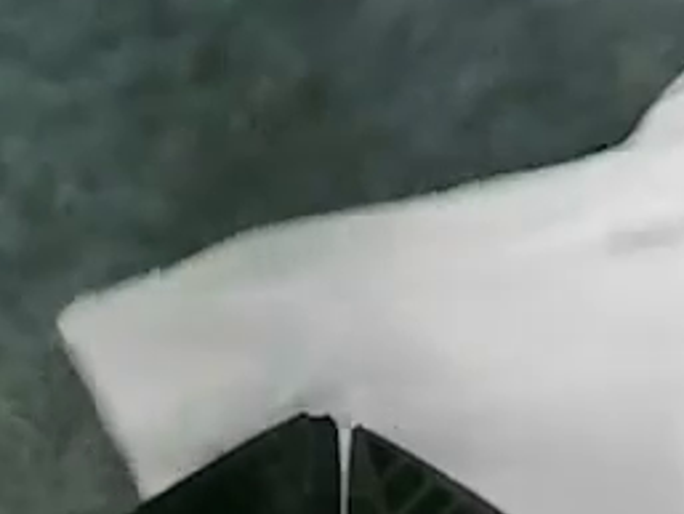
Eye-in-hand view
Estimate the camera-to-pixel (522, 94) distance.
Around 139 millimeters.

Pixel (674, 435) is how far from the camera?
I'd say 144 millimeters.

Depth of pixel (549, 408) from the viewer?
143 millimeters from the camera.

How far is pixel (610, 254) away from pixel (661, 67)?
Approximately 22 millimeters.

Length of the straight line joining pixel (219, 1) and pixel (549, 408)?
Just about 61 millimeters.

